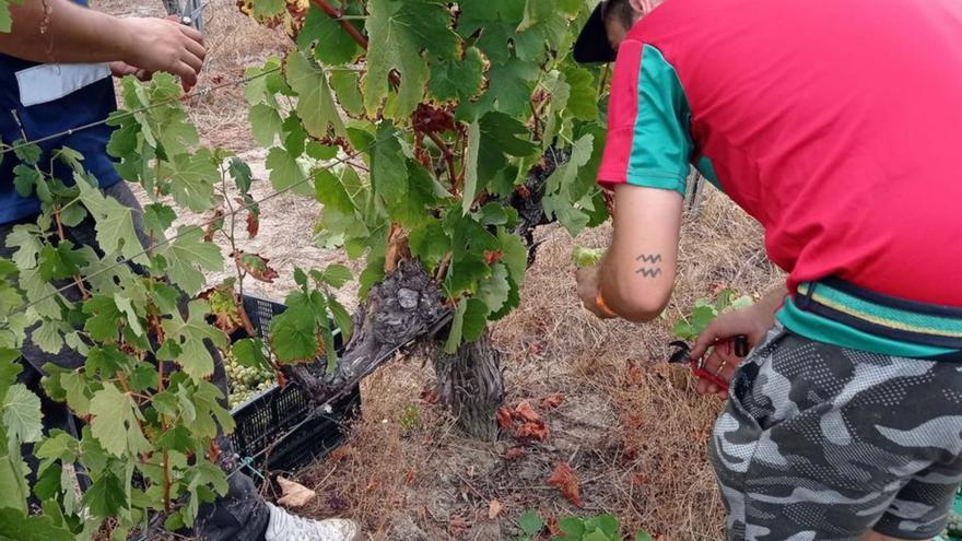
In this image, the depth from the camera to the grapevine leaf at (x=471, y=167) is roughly 1.85 m.
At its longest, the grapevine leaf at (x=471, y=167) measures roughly 0.14 m.
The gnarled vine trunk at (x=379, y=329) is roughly 0.10 m across.
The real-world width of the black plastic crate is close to 0.35 m.
